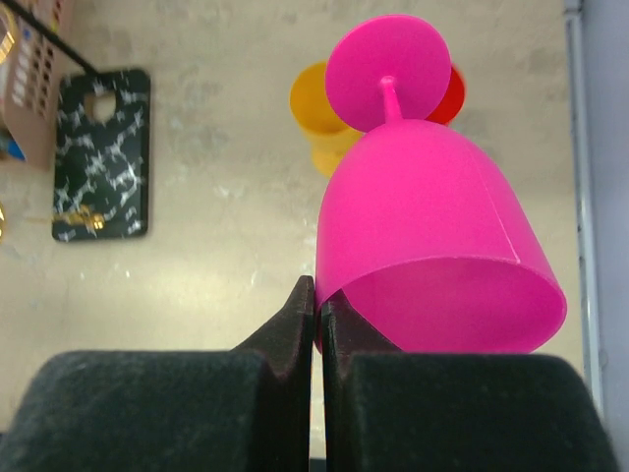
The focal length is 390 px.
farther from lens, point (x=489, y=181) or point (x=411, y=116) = point (x=411, y=116)
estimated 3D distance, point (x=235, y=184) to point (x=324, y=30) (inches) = 10.7
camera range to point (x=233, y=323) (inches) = 21.1
